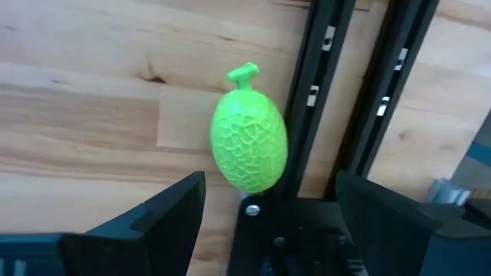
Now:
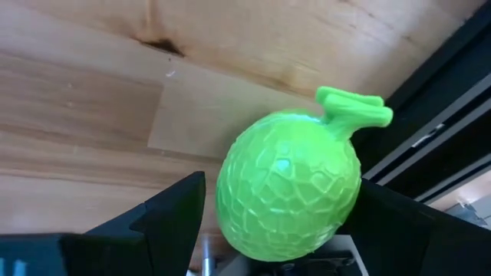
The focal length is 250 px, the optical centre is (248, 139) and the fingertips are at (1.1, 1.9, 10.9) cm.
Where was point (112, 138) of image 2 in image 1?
[136, 142]
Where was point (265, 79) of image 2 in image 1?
[210, 88]
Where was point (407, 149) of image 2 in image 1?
[306, 108]
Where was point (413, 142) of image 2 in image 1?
[306, 103]
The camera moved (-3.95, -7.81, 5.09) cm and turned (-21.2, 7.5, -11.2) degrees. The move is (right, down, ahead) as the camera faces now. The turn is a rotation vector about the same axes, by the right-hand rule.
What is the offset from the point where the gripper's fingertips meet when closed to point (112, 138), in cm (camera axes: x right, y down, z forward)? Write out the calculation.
In image 1: (136, 142)
Lens distortion: small
With the camera's turn undone = (136, 142) rotated by (21.2, -7.5, 11.2) degrees = (93, 12)
Shift in y = 12 - 138 = -126 px
Pixels from centre = 12 - 139 = -127 px
Depth = (focal length * move down - pixels from centre * move ahead) / shift = (250 * (-7.81) - (-127) * 5.09) / (-126) = (-1952.5 - (-646.43)) / (-126) = -1306.07 / (-126) = 10.4 cm
Right of the camera = (x - centre x) * depth / focal length = (112 - 248) * 10.4 / 250 = -5.7 cm
Down from the camera = (y - centre y) * depth / focal length = (138 - 139) * 10.4 / 250 = 0.0 cm
From the fingertips = (right, down, depth) - fingertips = (-5.7, 0.0, 10.4) - (1.1, 1.9, 10.9) = (-6.8, -1.9, -0.5) cm
Between the fingers? no
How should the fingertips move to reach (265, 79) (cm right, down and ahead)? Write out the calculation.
In image 1: (210, 88)
Lens distortion: small
With the camera's turn undone = (210, 88) rotated by (21.2, -7.5, 11.2) degrees = (189, -37)
Shift in y = -37 - 79 = -116 px
Pixels from centre = -37 - 139 = -176 px
Depth = (focal length * move down - pixels from centre * move ahead) / shift = (250 * (-7.81) - (-176) * 5.09) / (-116) = (-1952.5 - (-895.84)) / (-116) = -1056.66 / (-116) = 9.1 cm
Right of the camera = (x - centre x) * depth / focal length = (265 - 248) * 9.1 / 250 = 0.6 cm
Down from the camera = (y - centre y) * depth / focal length = (79 - 139) * 9.1 / 250 = -2.2 cm
From the fingertips = (right, down, depth) - fingertips = (0.6, -2.2, 9.1) - (1.1, 1.9, 10.9) = (-0.5, -4.1, -1.8) cm
Between the fingers? no
